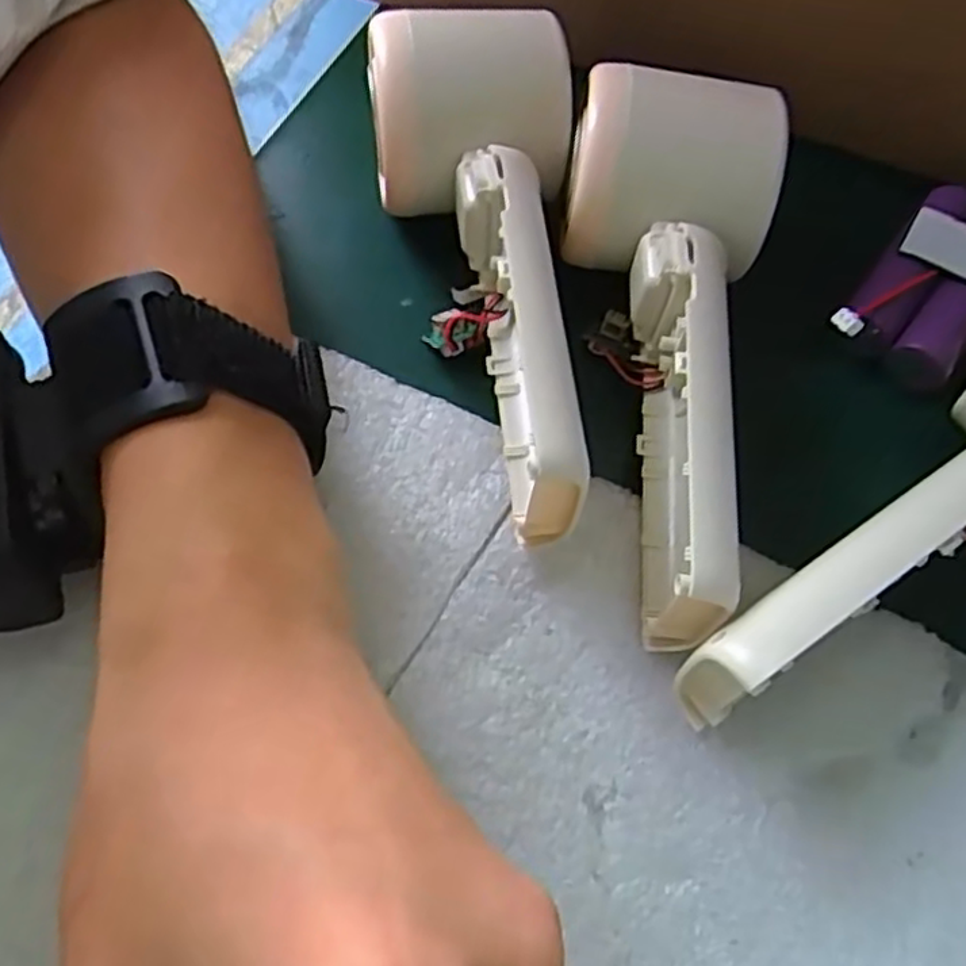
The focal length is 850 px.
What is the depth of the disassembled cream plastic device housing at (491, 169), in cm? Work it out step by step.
Edges: (498, 10), (522, 543)
Real size: about 14.3 cm
Size in the image = sqrt((522 - 498)^2 + (543 - 10)^2) = 534 px
Distance from the camera = focal length * real size / size in the image = 850 * 14.3 / 534 = 22.8 cm
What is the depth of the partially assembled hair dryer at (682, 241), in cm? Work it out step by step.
Edges: (711, 78), (649, 650)
Real size: about 15.2 cm
Size in the image = sqrt((711 - 649)^2 + (650 - 78)^2) = 575 px
Distance from the camera = focal length * real size / size in the image = 850 * 15.2 / 575 = 22.5 cm
